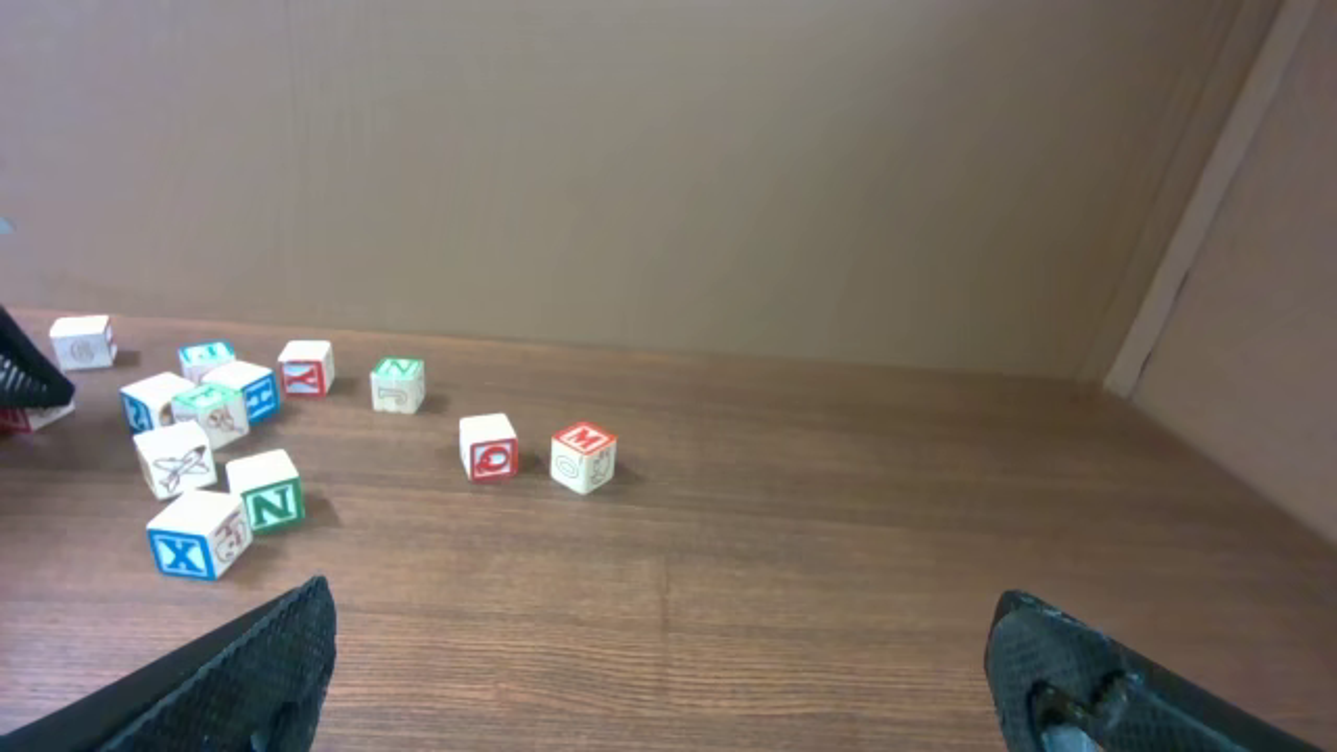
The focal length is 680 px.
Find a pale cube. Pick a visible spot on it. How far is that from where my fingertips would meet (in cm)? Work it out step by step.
Where the fingertips would meet: pixel (660, 622), depth: about 9.5 cm
Pale cube: pixel (201, 535), depth: about 31.7 cm
Forward = object depth - fingertip depth = 31.7 - 9.5 = 22.2 cm
Right of the fingertips: about -21.7 cm
Down from the fingertips: about 4.2 cm
Total distance = sqrt(forward^2 + right^2 + down^2) = sqrt(22.2^2 + (-21.7)^2 + 4.2^2) = 31.3 cm
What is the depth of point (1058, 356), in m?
0.68
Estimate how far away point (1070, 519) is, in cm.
46.4
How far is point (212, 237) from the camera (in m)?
0.56
